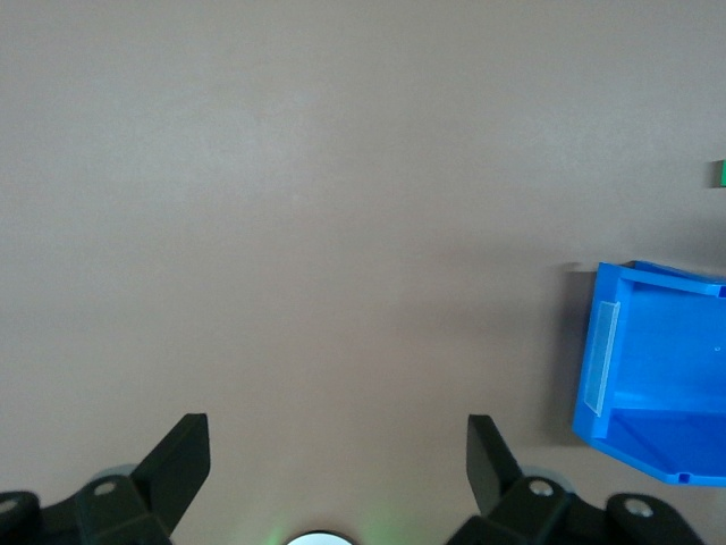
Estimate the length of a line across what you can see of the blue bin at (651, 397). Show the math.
Actual span ≈ 26.2 cm
Edges: (649, 263), (649, 474)
Span in the image = 474 - 263 = 211 px
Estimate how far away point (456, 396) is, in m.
0.648
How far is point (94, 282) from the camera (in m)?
0.626
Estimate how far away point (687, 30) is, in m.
0.548
